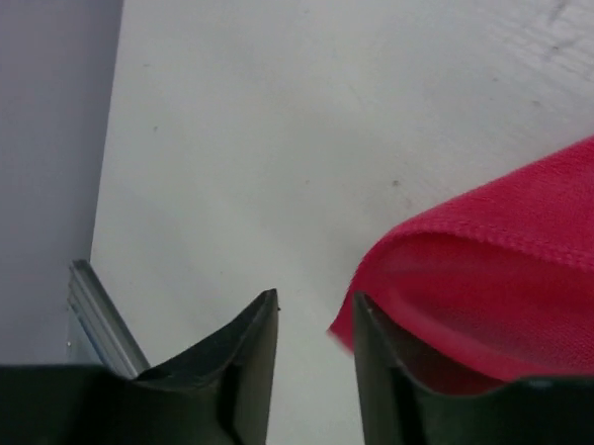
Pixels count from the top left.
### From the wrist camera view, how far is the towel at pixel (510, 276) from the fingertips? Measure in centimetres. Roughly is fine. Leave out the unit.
7

